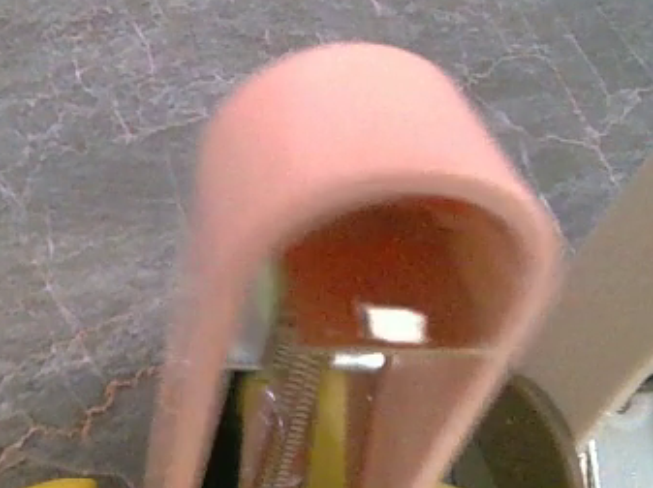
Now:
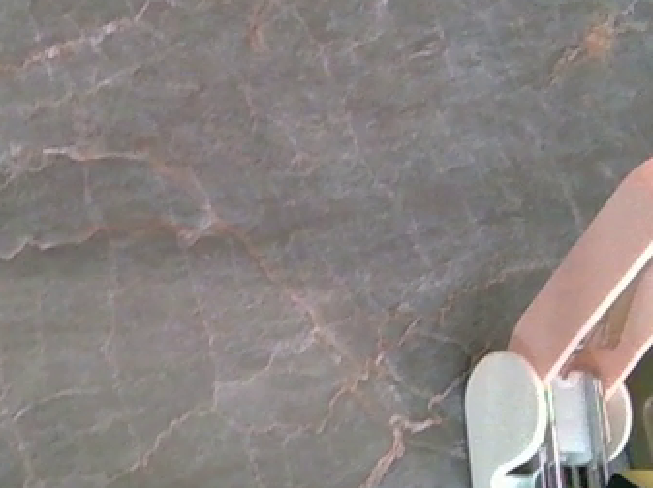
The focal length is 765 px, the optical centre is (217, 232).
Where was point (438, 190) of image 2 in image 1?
[116, 176]
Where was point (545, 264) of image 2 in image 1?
hidden
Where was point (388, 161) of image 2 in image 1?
[11, 128]
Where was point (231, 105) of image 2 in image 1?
out of view
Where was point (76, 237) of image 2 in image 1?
out of view
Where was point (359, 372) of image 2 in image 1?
out of view
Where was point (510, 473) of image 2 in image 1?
out of view
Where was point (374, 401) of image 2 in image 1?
out of view
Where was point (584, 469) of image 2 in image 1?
out of view
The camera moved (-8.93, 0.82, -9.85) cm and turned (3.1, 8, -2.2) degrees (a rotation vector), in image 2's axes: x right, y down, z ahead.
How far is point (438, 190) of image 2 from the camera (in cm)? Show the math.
Same point in image 1: (116, 176)
Lens distortion: small
Without the rotation = (116, 176) rotated by (-3.1, -8, 2.2) degrees = (6, 211)
Parallax in x = 6 - 438 = -432 px
Pixels from centre = 6 - 217 = -211 px
Depth = (focal length * move right - pixels from centre * move ahead) / parallax = (765 * (-8.93) - (-211) * (-9.85)) / (-432) = (-6831.45 - 2078.35) / (-432) = -8909.8 / (-432) = 20.6 cm
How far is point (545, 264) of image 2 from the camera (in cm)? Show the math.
Same point in image 1: hidden, so can't triangulate
Depth by eye ≈ 21.1 cm
